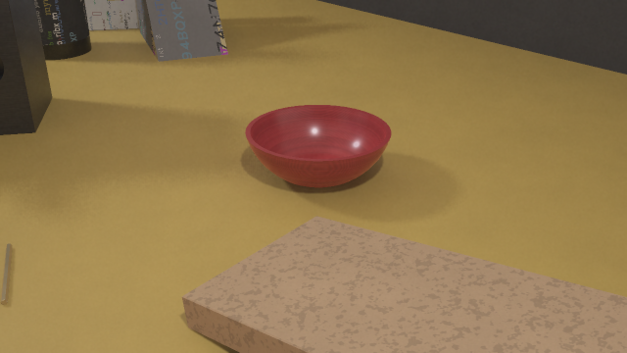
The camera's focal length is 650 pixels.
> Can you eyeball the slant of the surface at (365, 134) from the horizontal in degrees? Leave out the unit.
60
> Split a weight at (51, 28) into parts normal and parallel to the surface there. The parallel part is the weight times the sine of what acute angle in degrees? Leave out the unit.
90
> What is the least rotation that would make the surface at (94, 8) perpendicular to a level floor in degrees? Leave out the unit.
0
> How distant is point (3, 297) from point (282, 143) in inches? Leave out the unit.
8
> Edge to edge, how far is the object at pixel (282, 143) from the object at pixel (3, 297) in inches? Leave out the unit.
5
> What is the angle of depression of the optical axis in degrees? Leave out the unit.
27
